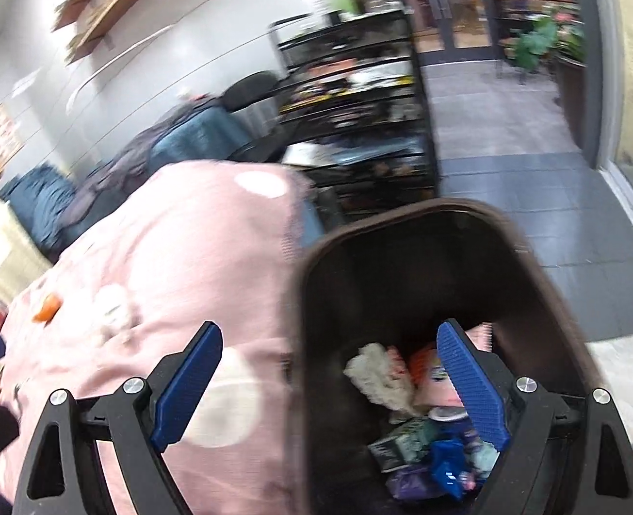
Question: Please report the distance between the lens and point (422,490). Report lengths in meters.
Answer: Approximately 0.290 m

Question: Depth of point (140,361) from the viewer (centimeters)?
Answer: Approximately 16.4 cm

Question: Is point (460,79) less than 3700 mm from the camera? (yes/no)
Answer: Yes

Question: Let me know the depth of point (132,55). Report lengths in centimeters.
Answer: Approximately 116.1 cm

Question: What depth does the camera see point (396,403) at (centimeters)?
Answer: Approximately 36.2 cm

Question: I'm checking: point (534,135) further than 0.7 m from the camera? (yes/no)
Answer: Yes

